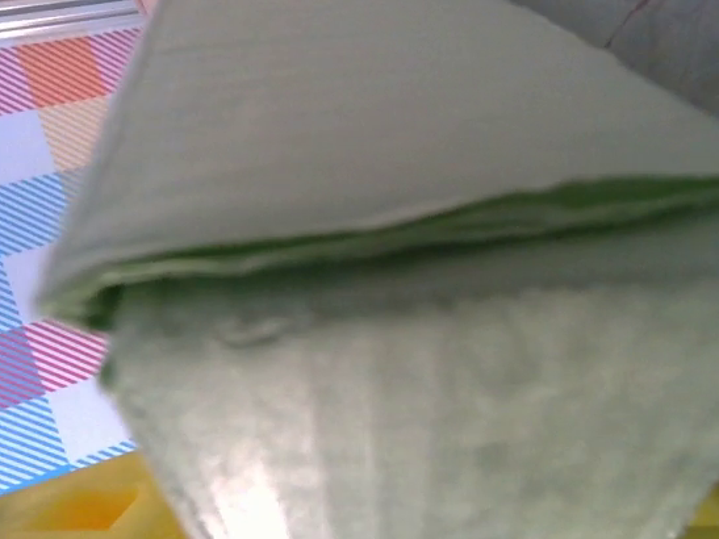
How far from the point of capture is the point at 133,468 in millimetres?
75

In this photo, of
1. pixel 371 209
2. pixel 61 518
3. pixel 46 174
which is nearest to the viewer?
pixel 371 209

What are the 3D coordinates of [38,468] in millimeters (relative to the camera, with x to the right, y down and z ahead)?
(-379, 236, 617)

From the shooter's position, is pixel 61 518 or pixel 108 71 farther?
pixel 108 71

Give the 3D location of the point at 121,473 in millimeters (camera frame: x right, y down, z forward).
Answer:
(-34, 30, 75)

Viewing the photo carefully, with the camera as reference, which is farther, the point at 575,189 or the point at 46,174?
the point at 46,174

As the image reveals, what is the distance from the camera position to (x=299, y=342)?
0.148 ft

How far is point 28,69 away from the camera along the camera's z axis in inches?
26.30

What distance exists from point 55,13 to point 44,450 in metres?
0.552

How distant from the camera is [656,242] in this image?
0.147 ft

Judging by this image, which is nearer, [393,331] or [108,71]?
[393,331]

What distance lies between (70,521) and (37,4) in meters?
0.788

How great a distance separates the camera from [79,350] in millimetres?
645

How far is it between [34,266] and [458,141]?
723 mm

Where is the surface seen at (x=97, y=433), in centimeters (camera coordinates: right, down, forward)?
(-32.1, 20.1, 64.0)

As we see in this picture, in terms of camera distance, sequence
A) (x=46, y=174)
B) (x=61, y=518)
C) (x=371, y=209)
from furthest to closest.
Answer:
(x=46, y=174) > (x=61, y=518) > (x=371, y=209)

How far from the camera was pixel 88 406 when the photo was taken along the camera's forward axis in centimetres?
64.1

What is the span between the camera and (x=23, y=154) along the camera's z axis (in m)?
0.654

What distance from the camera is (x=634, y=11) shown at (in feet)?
0.201

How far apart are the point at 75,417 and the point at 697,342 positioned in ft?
2.364

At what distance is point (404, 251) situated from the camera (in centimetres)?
4.5

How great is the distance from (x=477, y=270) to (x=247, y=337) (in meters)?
0.021

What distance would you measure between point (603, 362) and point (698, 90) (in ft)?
0.115
